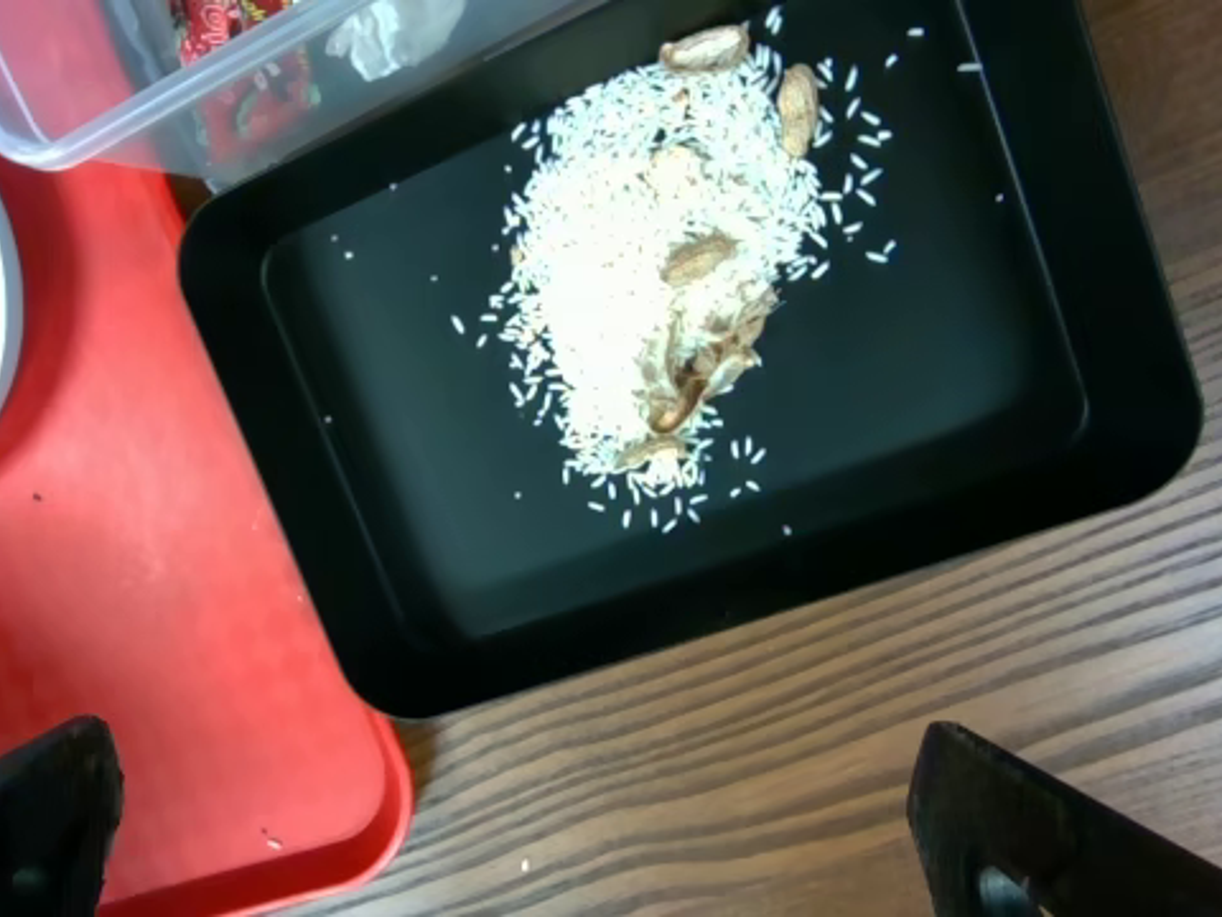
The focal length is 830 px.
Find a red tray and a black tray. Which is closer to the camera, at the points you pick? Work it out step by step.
Red tray: at (77, 587), depth ~ 33.9 cm
Black tray: at (971, 398), depth ~ 26.8 cm
Compare the depths: 26.8 < 33.9
Closer: black tray
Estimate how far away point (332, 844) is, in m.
0.338
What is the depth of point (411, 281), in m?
0.294
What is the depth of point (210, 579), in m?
0.328
